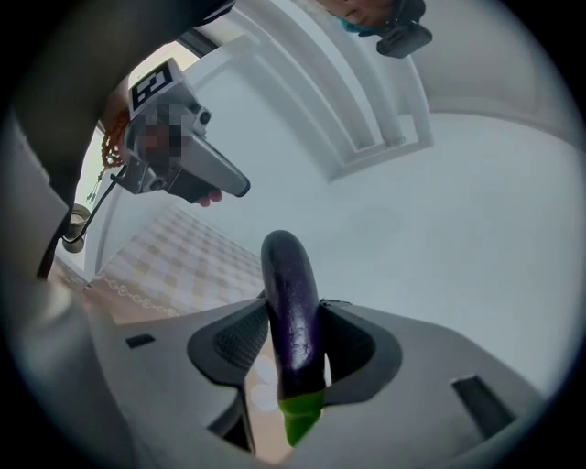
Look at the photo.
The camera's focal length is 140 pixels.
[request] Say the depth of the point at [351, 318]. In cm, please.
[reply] 7 cm
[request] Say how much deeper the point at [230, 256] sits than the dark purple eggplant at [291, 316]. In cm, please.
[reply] 50 cm
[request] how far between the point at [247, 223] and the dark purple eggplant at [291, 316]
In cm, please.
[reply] 75 cm
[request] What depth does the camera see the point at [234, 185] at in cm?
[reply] 12 cm
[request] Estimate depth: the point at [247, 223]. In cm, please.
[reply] 78 cm
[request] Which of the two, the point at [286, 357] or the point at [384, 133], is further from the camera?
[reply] The point at [384, 133]
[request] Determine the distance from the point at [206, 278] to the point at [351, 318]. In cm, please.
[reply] 42 cm
